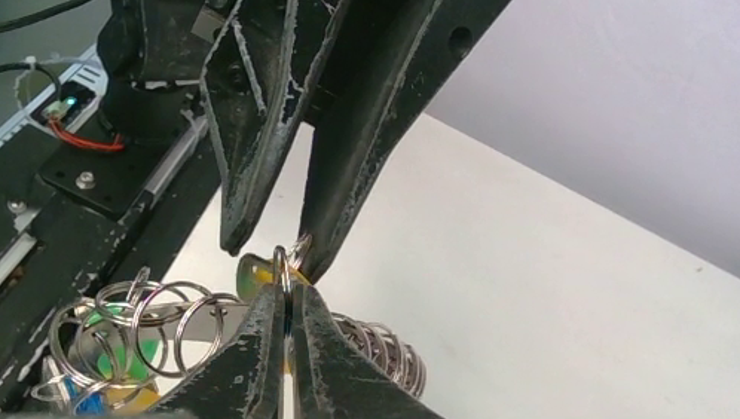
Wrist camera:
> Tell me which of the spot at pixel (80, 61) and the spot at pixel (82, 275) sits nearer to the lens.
spot at pixel (82, 275)
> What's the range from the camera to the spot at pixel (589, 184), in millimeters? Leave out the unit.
845
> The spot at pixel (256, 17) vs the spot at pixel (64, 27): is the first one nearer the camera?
yes
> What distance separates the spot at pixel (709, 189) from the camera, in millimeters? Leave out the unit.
816
